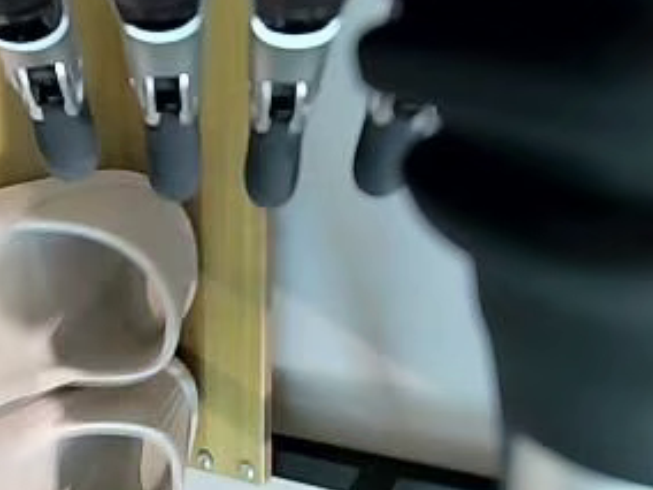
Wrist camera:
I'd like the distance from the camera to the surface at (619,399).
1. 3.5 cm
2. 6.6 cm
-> 2
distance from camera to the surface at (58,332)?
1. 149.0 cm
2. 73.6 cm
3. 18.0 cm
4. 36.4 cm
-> 4
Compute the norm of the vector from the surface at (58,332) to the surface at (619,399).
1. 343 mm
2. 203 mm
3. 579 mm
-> 1
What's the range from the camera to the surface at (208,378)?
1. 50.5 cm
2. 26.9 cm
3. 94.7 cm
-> 1
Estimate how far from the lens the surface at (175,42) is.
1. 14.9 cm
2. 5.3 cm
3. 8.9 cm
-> 1
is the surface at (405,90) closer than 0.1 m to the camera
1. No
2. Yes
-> 2
